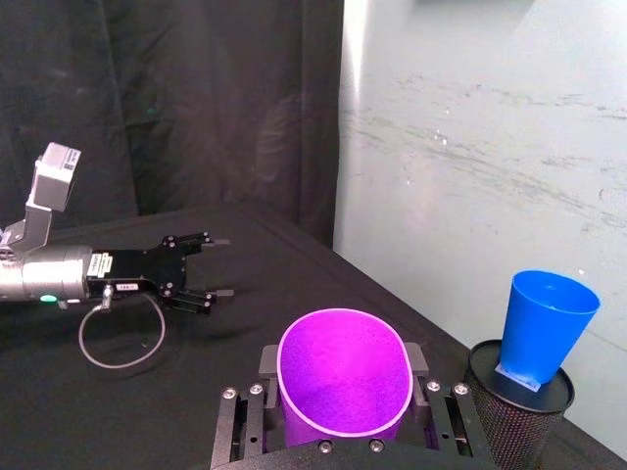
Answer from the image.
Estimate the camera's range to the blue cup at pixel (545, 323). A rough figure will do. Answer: I'd estimate 12 in.
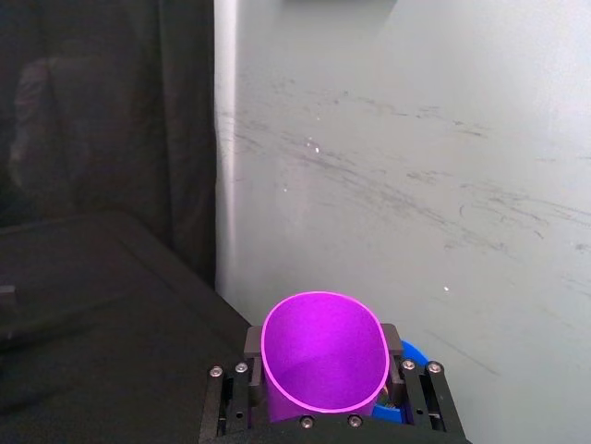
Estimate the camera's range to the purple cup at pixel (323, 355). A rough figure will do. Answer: I'd estimate 7 in.
